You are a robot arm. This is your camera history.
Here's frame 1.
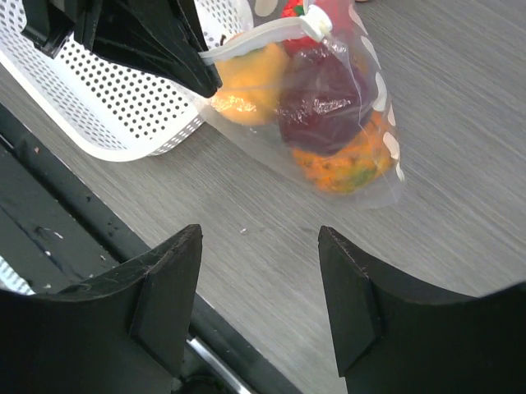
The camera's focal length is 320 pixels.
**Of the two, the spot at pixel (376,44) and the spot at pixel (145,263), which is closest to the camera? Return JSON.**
{"value": "spot at pixel (145,263)"}

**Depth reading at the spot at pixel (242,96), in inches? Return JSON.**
{"value_in": 9.8}

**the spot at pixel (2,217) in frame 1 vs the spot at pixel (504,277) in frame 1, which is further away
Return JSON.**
{"value": "spot at pixel (2,217) in frame 1"}

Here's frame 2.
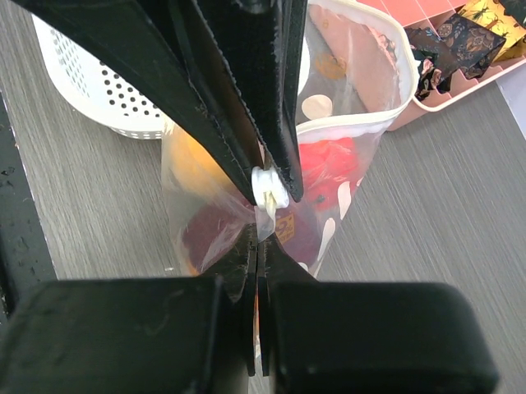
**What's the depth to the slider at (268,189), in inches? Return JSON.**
{"value_in": 4.3}

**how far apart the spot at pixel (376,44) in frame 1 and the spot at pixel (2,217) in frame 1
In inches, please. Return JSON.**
{"value_in": 21.3}

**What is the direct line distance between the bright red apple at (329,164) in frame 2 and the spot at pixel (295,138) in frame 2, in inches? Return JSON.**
{"value_in": 2.2}

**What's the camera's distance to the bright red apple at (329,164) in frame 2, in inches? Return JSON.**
{"value_in": 6.1}

